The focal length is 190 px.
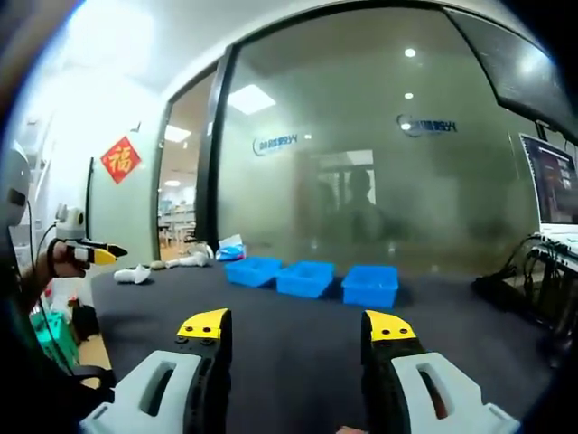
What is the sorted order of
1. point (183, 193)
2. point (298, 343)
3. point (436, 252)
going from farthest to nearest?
1. point (183, 193)
2. point (436, 252)
3. point (298, 343)

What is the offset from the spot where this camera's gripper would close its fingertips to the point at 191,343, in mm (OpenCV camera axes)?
(-58, -3, -65)

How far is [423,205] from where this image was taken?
1.781 ft

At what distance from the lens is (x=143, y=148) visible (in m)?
1.25

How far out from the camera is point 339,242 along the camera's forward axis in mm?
690

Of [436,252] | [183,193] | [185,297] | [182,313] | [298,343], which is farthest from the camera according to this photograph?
[183,193]

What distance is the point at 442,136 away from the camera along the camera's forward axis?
48.3cm

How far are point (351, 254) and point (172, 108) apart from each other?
2165 millimetres

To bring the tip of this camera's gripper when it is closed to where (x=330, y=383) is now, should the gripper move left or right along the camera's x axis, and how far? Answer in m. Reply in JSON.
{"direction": "right", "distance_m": 0.026}

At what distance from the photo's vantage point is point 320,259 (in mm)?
727

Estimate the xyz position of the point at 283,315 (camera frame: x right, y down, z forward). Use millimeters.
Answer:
(-29, 180, 348)

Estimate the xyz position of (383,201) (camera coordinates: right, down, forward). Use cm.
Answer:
(29.4, -7.7, 60.9)

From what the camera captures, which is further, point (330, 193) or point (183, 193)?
point (183, 193)

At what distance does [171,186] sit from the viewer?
1.42 metres

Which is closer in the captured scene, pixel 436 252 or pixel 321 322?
pixel 321 322

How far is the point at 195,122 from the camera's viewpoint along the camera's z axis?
4.039ft

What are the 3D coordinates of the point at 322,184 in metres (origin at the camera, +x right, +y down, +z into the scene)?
(0.095, -0.146, 0.709)

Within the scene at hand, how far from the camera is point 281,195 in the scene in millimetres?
796

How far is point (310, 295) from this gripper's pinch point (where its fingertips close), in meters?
0.32

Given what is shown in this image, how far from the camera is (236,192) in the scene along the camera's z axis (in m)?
0.92

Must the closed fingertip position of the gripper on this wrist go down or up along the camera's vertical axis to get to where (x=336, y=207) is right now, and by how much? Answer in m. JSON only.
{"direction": "up", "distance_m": 0.114}

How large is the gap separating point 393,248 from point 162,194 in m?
1.86

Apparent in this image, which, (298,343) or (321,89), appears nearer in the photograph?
(298,343)

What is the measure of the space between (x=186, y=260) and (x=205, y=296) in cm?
34.9

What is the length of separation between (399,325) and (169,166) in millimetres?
1896

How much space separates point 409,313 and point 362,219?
0.39 m

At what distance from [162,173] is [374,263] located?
6.163 ft
